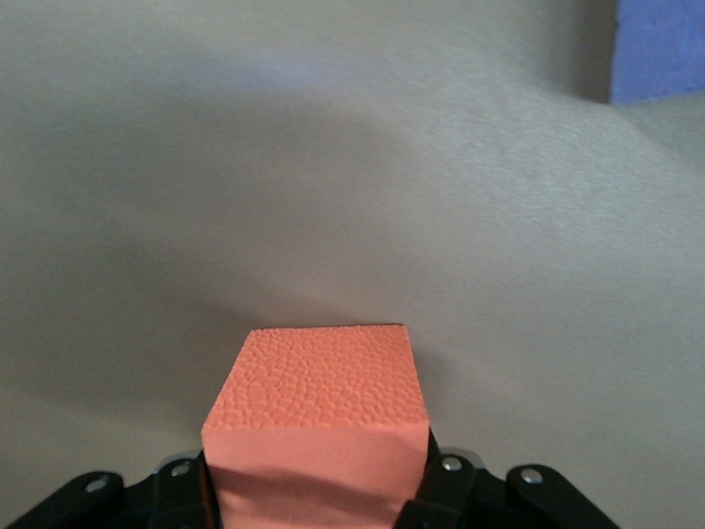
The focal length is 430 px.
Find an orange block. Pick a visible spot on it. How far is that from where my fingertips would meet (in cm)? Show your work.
Where the fingertips would meet: at (327, 421), depth ≈ 16.4 cm
Orange block: at (314, 434), depth ≈ 10.7 cm
Ahead = object depth − fingertip depth = 10.7 − 16.4 = -5.7 cm
Right of the fingertips ≈ 0.1 cm
Down from the fingertips ≈ -1.7 cm
Total distance = √(ahead² + right² + down²) = √((-5.7)² + 0.1² + (-1.7)²) = 5.9 cm
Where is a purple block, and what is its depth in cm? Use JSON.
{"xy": [659, 54], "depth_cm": 11.7}
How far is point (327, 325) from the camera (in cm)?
16.4
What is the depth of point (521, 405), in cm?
17.4
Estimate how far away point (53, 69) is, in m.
0.139
